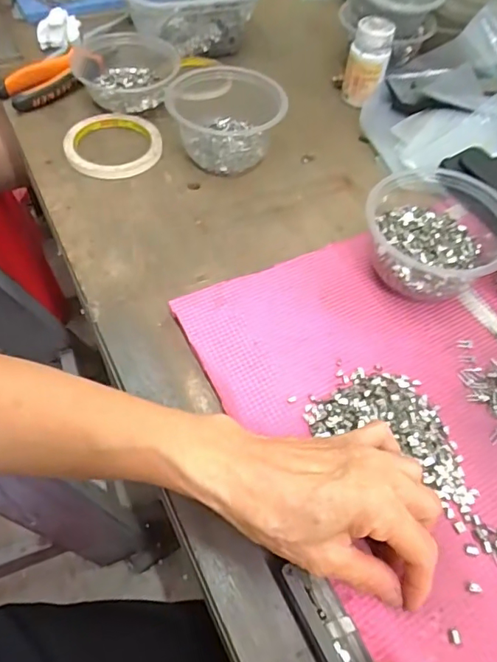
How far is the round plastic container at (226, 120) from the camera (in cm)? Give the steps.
Endpoints: (165, 106), (288, 106)
Actual size ≈ 13.0 cm
Size in the image = 288 - 165 = 123 px
Focal length ≈ 500 px
Distance from the camera = focal length · actual size / size in the image = 500 · 13.0 / 123 = 52.8 cm
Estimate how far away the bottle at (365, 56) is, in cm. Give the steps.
Endpoints: (379, 17), (354, 107)
Actual size ≈ 10.7 cm
Size in the image = √((379 - 354)² + (107 - 17)²) = 93 px
Distance from the camera = focal length · actual size / size in the image = 500 · 10.7 / 93 = 57.5 cm
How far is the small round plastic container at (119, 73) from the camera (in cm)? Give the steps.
Endpoints: (72, 71), (180, 71)
Actual size ≈ 12.2 cm
Size in the image = 180 - 72 = 108 px
Distance from the camera = focal length · actual size / size in the image = 500 · 12.2 / 108 = 56.5 cm
